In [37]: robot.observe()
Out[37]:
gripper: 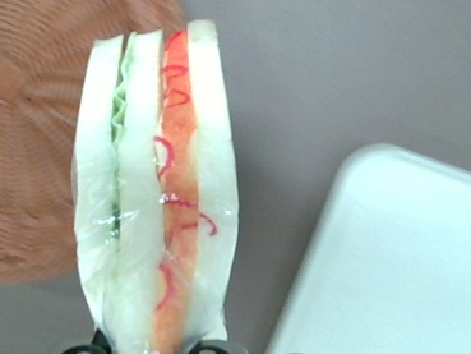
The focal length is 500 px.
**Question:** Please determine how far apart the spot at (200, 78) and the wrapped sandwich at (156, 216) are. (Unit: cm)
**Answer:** Best guess: 4.9 centimeters.

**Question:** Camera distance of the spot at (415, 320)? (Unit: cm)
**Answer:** 41.4 centimeters or so.

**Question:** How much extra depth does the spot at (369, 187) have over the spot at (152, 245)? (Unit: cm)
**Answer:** Around 26.0 centimeters deeper.

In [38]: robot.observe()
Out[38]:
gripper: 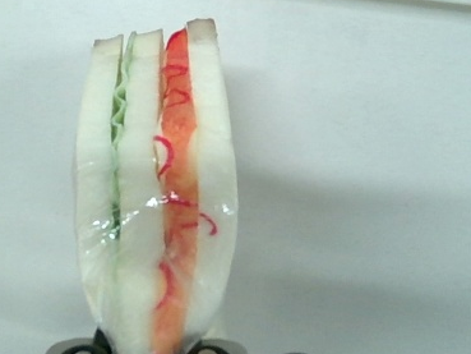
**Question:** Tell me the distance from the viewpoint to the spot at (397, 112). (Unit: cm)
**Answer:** That's 26.5 centimeters.

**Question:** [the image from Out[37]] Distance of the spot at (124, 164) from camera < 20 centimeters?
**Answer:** yes

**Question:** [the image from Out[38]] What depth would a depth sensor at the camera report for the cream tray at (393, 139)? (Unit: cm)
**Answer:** I'd estimate 26.8 centimeters.

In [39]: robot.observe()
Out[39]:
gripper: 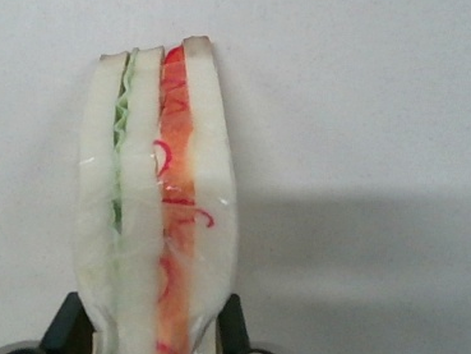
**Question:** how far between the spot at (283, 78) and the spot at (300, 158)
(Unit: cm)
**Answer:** approx 3.5 centimeters

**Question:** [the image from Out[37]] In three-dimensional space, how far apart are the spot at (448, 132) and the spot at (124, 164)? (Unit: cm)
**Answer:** Estimated: 31.2 centimeters.

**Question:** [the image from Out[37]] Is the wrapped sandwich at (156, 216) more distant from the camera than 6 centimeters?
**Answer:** yes

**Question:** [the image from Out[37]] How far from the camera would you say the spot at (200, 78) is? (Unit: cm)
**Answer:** It's about 15.8 centimeters away.

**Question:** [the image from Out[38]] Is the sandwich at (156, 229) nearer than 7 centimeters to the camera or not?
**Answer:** no

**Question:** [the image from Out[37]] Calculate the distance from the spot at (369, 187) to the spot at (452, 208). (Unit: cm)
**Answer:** I'd say 6.5 centimeters.

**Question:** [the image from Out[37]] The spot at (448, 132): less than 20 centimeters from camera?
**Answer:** no

